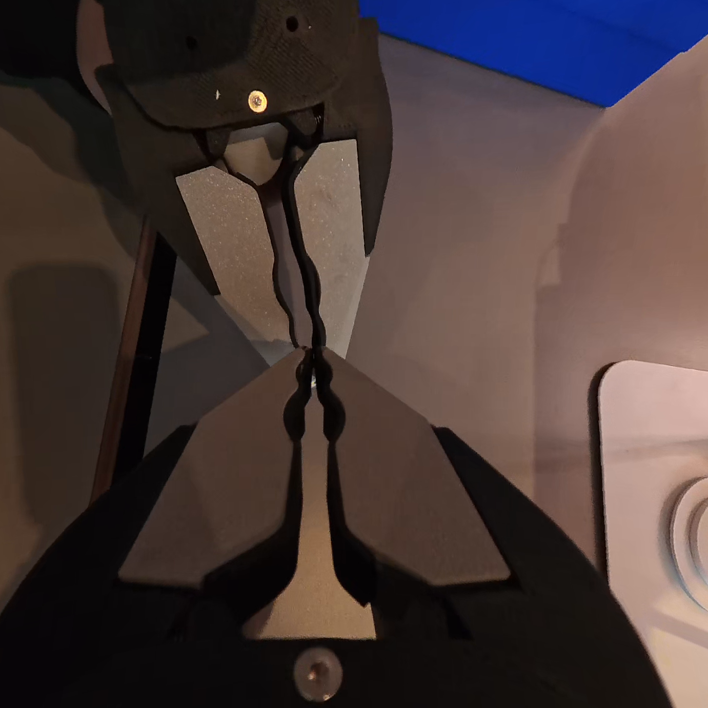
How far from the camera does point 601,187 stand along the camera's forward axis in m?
0.331

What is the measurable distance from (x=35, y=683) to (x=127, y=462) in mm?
165

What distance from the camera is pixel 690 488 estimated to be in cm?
27.3

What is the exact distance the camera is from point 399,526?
7.1cm

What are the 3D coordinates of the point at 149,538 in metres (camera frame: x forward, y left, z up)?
(0.064, 0.035, -0.032)

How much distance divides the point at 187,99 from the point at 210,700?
14.8 centimetres

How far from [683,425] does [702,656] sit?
0.138 metres

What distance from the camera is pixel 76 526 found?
0.065 m

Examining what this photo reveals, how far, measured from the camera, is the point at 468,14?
0.290 meters

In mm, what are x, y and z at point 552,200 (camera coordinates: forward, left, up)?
(315, -135, 103)

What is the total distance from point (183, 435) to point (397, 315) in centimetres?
18.3

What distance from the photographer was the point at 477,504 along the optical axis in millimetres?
77

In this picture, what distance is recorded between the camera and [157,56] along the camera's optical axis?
122mm

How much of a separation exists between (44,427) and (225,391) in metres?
0.088

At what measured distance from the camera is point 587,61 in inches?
12.43

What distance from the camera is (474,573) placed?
0.211 feet

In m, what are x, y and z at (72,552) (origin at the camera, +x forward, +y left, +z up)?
(0.060, 0.046, -0.033)
